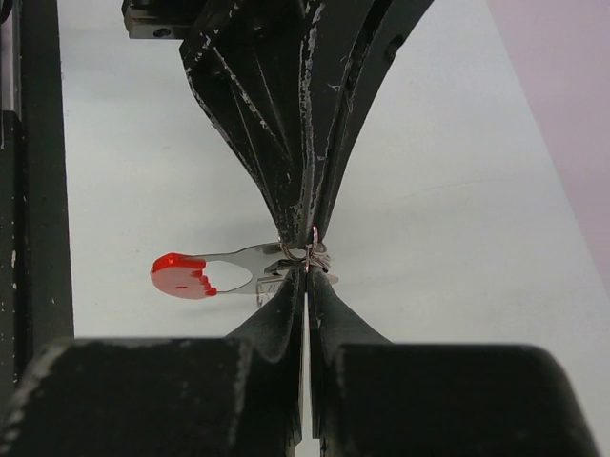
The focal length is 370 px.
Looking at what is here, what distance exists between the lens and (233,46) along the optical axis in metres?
0.125

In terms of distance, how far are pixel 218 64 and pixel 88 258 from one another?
11.56 inches

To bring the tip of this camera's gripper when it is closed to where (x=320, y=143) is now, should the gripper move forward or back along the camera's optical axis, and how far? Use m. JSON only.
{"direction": "back", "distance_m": 0.025}

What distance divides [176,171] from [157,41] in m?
0.173

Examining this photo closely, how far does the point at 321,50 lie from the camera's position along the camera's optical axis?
104 millimetres

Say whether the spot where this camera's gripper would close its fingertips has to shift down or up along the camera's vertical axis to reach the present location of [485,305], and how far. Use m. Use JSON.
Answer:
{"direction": "down", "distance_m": 0.080}

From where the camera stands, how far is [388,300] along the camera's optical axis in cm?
43.7

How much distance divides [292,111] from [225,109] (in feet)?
0.111

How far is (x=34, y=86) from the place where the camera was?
1.265ft

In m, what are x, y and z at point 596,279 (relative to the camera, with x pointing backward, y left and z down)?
(-0.561, -0.437, 0.074)

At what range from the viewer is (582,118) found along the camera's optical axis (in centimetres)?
56.0

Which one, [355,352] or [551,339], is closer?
[355,352]

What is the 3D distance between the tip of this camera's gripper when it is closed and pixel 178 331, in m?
0.251

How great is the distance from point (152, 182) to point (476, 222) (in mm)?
422

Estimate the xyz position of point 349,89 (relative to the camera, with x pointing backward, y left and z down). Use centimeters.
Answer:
(-12.3, -1.3, -4.7)

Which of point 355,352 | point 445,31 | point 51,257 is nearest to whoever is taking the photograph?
point 355,352

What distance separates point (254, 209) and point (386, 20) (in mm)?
319

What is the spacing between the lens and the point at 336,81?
0.374 ft

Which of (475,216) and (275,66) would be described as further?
(475,216)

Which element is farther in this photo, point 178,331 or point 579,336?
point 579,336

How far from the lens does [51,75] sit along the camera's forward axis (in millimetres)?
394

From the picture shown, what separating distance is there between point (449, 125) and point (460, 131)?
0.021 m

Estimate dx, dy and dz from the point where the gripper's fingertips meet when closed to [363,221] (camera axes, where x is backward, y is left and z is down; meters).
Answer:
(-0.310, -0.068, -0.029)

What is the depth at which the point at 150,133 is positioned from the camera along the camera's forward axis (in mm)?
404

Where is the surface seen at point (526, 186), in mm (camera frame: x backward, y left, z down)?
(-576, -339, -70)

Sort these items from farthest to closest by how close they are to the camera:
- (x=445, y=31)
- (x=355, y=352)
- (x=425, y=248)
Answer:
(x=445, y=31) > (x=425, y=248) > (x=355, y=352)

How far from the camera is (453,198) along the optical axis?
521 millimetres
